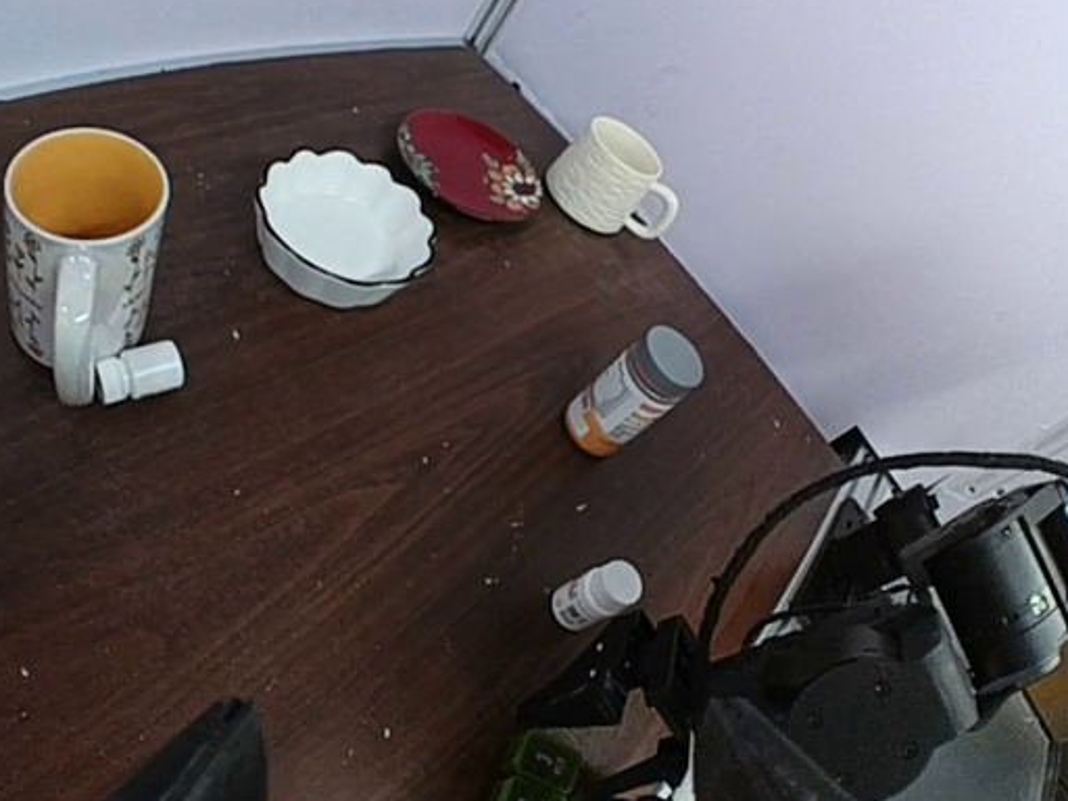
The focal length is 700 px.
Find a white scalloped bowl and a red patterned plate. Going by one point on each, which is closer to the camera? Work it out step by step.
White scalloped bowl: pixel (343, 232), depth ~ 53.6 cm
Red patterned plate: pixel (453, 153), depth ~ 67.3 cm
Depths: 53.6 < 67.3
Closer: white scalloped bowl
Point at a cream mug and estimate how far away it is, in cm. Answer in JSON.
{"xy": [84, 188], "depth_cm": 34.8}
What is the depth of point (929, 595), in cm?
24.5
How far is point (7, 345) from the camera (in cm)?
36.2
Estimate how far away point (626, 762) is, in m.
0.404
